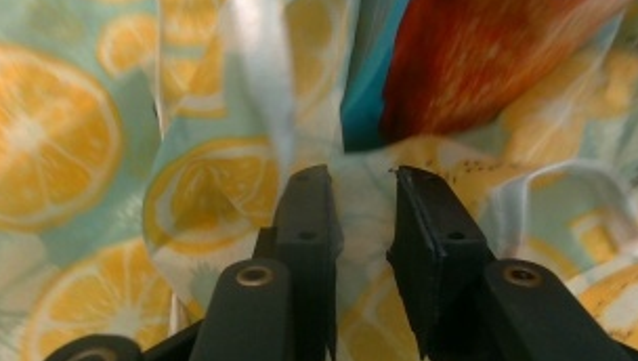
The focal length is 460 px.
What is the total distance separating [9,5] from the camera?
132 mm

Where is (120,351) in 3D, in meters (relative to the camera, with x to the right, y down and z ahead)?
(-0.026, 0.023, 0.061)

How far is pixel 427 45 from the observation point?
0.355 feet

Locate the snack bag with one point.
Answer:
(506,40)

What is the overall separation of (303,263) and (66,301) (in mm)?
72

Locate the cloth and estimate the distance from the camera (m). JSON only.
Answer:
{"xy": [9, 135], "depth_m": 0.118}

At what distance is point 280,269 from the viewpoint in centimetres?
7.1

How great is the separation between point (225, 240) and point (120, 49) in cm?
8.1

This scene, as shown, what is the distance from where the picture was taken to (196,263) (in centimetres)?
9.1

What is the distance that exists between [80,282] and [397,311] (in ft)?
0.260

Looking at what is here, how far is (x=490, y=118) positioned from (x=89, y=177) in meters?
0.117

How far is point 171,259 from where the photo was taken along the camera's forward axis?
9.2 centimetres

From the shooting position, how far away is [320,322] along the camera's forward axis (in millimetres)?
76

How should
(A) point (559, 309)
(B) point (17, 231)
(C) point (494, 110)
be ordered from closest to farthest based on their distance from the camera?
(A) point (559, 309), (B) point (17, 231), (C) point (494, 110)

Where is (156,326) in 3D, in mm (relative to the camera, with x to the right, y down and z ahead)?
(-39, 35, 108)

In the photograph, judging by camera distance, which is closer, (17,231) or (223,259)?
(223,259)

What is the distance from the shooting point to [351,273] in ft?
0.317

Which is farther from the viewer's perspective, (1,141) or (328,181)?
(1,141)

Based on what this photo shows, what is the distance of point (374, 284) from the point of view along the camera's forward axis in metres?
0.097
